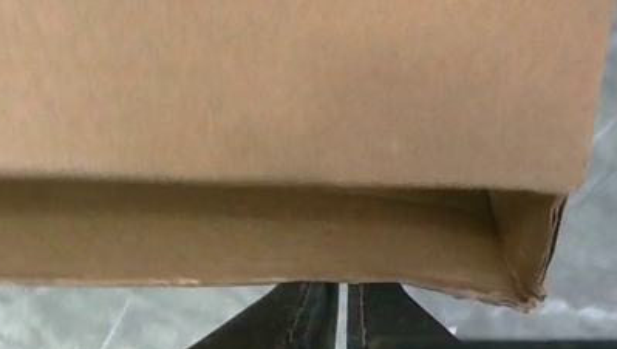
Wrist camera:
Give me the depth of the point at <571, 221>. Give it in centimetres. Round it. 18cm.
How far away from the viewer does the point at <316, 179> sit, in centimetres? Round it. 11cm.
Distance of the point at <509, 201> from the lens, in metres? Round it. 0.12m.
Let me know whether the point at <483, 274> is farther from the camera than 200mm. No.
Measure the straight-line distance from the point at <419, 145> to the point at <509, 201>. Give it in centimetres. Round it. 3cm.
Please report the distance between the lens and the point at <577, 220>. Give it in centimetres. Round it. 18cm.
